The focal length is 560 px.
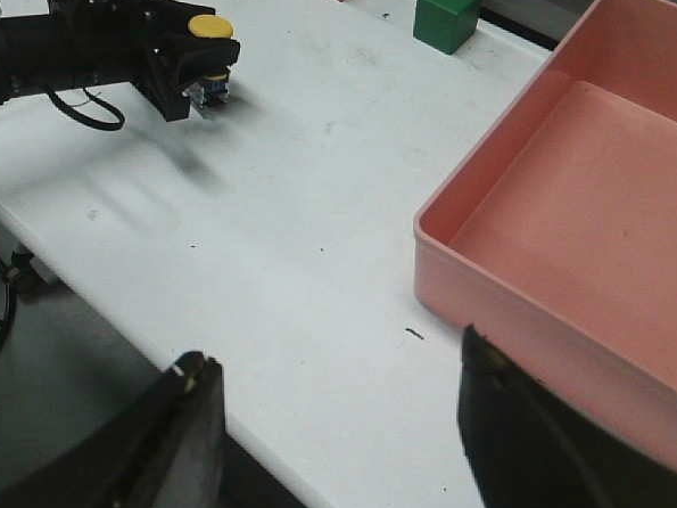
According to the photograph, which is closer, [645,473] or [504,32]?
[645,473]

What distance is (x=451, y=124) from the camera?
527mm

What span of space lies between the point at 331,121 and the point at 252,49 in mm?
131

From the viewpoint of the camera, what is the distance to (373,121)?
53.1 centimetres

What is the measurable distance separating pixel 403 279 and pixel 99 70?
29.1cm

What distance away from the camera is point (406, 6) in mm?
612

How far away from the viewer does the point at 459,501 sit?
367 millimetres

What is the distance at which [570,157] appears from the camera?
50.1cm

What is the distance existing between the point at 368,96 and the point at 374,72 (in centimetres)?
3.4

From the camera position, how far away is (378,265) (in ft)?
1.49

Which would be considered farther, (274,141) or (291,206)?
(274,141)

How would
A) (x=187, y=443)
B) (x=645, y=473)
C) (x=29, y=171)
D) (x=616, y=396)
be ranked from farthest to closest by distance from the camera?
1. (x=29, y=171)
2. (x=616, y=396)
3. (x=187, y=443)
4. (x=645, y=473)

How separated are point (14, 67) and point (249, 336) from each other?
25.9 cm

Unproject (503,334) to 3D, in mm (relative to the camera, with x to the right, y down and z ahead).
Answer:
(110, 54, 381)

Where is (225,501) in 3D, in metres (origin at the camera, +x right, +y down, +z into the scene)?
(-0.212, 0.464, 1.072)

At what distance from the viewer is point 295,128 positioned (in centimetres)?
52.6

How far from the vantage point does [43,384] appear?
1.18 m

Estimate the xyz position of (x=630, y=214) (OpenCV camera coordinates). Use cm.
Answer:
(24.1, -3.3, 47.1)

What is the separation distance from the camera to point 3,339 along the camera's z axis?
121.6 cm

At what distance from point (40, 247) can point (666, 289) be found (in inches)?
19.53

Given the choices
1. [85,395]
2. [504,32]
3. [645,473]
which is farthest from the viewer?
[85,395]

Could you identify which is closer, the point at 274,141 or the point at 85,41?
the point at 85,41

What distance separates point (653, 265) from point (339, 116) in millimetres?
295
